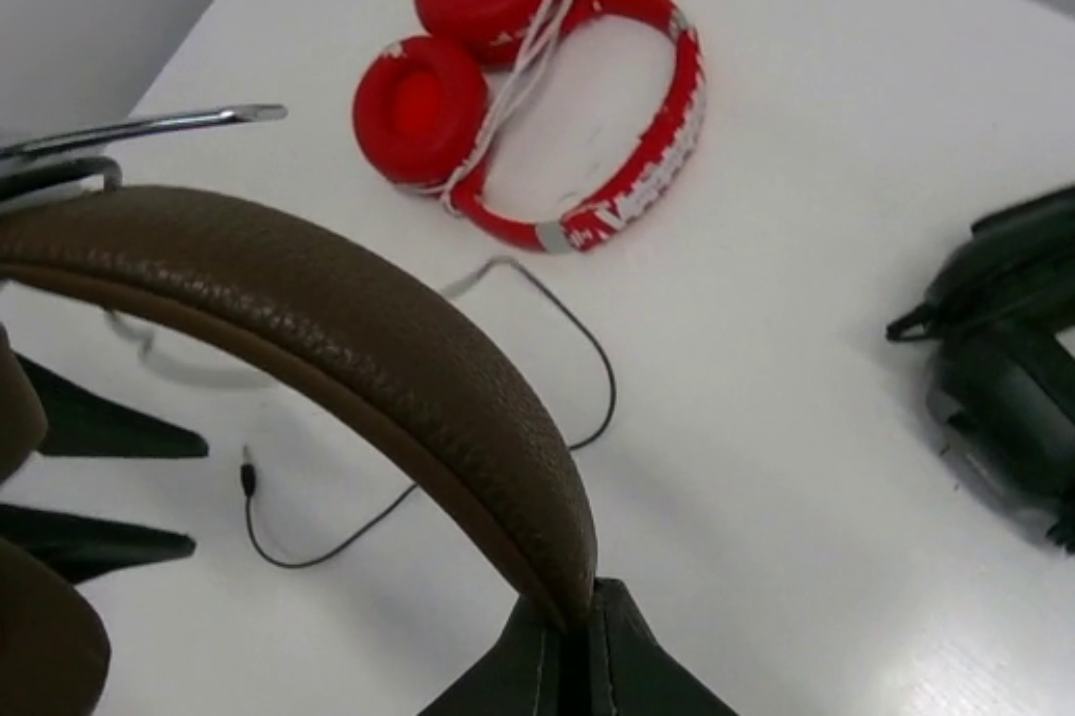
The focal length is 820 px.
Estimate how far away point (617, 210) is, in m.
0.44
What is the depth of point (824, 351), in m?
0.42
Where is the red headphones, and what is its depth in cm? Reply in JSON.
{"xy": [426, 119], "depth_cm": 47.0}
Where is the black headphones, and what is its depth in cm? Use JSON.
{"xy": [1059, 260], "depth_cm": 32.1}
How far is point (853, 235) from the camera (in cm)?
42.2
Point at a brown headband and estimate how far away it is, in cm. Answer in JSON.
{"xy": [260, 285], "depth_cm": 9.7}
